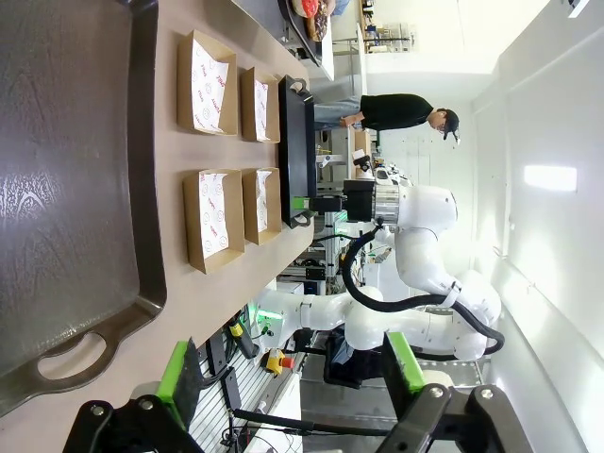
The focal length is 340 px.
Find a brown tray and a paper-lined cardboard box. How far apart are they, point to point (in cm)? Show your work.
Brown tray: pixel (82, 263), depth ~ 28.0 cm
Paper-lined cardboard box: pixel (252, 178), depth ~ 62.1 cm
Difference across the image ~ 17.4 cm
Depth difference = 62.1 - 28.0 = 34.1 cm
Straight-line distance = sqrt(difference across the image**2 + depth difference**2) = sqrt(17.4**2 + 34.1**2) = 38.3 cm
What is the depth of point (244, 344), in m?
0.916
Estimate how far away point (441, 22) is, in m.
3.301
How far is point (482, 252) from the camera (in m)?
4.083
